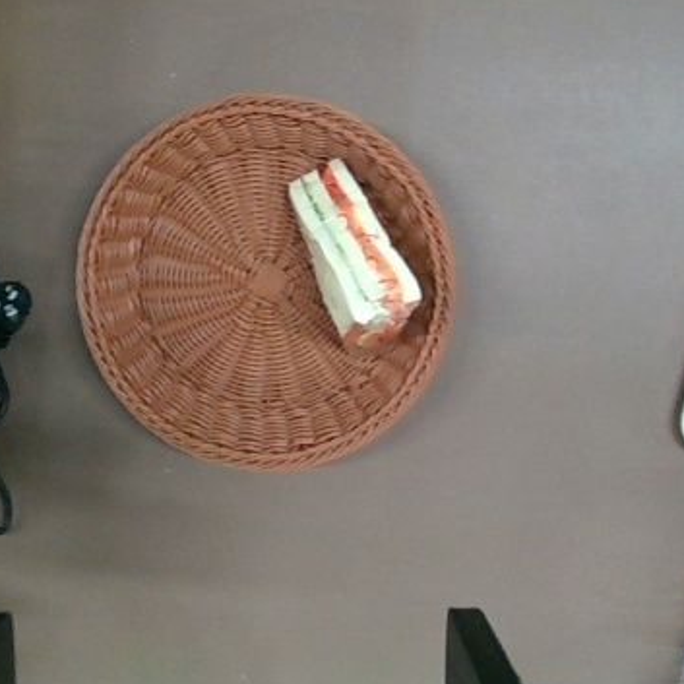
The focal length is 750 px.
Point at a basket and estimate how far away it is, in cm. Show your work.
Pixel: (198, 272)
Edge pixels: (76, 282), (454, 282)
Size in pixels = 454 - 76 = 378 px
True size ~ 29.3 cm
Distance from the camera = focal length * true size / size in pixels = 750 * 29.3 / 378 = 58.1 cm
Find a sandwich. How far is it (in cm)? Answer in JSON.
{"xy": [353, 254], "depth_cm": 52.4}
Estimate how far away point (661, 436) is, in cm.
65.2
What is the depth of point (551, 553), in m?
0.671
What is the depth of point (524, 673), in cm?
69.0
